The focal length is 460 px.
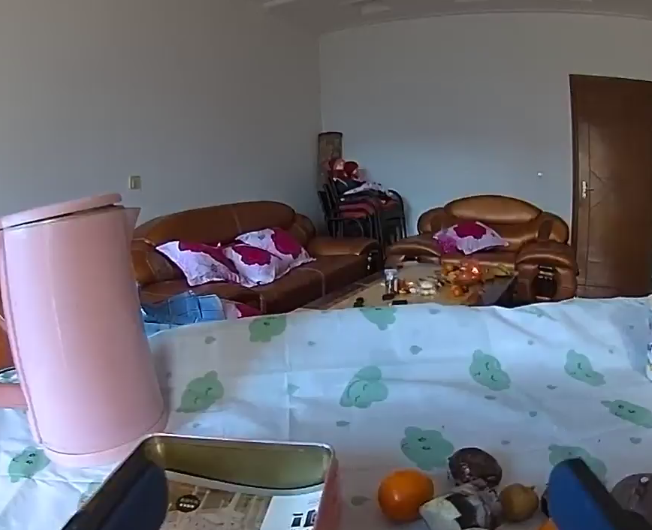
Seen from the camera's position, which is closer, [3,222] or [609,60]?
[3,222]

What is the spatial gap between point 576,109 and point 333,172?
2.482 metres

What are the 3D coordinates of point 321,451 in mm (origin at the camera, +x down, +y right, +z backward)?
(124, -4, -288)

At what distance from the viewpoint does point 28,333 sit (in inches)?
12.95

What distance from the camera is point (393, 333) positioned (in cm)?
52.1

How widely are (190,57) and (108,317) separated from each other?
11.190 ft

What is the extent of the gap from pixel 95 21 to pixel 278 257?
2.074 metres

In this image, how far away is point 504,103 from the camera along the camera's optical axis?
4.039 metres

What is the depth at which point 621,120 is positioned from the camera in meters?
3.573

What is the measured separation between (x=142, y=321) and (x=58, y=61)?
8.779ft

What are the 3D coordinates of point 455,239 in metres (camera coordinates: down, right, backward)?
(-0.214, 1.021, -3.552)

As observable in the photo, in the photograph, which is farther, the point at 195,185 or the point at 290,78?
the point at 290,78

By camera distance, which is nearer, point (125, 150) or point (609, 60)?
point (125, 150)

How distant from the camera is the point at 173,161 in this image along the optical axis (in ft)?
10.289

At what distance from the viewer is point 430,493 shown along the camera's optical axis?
268 mm

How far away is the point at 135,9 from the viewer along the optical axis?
2.677 m

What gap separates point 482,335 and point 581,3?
4.382 m

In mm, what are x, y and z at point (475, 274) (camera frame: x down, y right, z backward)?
(36, 737, -2190)

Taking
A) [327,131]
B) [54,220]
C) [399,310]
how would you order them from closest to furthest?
[54,220] < [399,310] < [327,131]

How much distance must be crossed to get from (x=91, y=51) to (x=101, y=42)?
0.107m

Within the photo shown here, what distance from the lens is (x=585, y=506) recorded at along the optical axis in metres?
0.076

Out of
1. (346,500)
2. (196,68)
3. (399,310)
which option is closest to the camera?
(346,500)

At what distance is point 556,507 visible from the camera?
89 millimetres
